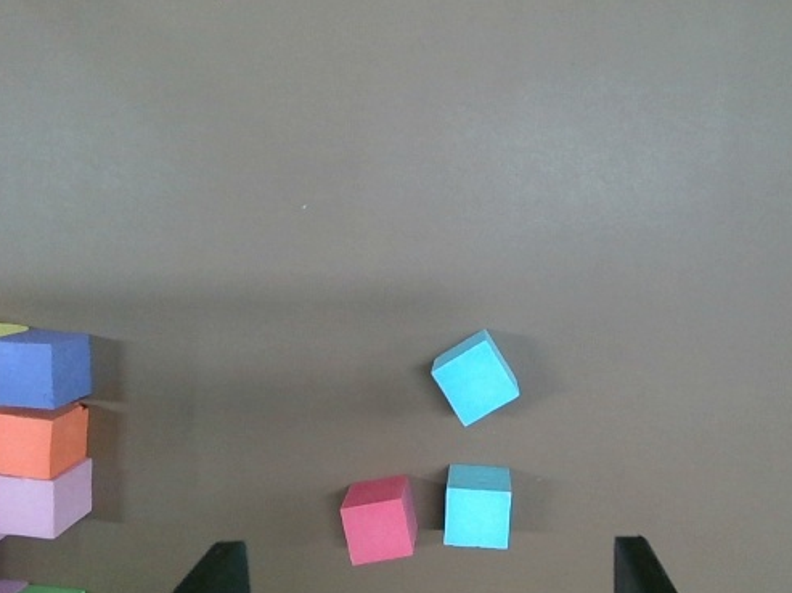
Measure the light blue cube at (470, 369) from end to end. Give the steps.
Real span ≈ 6.8 cm
Edge pixels: (456, 346), (494, 410)
Apparent span = √((494 − 456)² + (410 − 346)²) = 74 px
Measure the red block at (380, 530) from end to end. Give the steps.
Real span ≈ 7.5 cm
Edge pixels: (372, 481), (385, 559)
Apparent span = √((385 − 372)² + (559 − 481)²) = 79 px
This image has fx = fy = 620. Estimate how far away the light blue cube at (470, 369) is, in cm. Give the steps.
Distance = focal length × real span ÷ apparent span = 620 × 6.8 ÷ 74 = 57.0 cm
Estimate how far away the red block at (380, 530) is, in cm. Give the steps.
Distance = focal length × real span ÷ apparent span = 620 × 7.5 ÷ 79 = 58.9 cm
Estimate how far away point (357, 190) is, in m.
0.593
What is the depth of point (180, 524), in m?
0.650
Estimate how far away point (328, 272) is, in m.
0.605
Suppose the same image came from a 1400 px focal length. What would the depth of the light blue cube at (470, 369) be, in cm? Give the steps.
Distance = focal length × real span ÷ apparent span = 1400 × 6.8 ÷ 74 = 128.6 cm
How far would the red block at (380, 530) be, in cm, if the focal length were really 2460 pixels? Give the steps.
Distance = focal length × real span ÷ apparent span = 2460 × 7.5 ÷ 79 = 233.5 cm
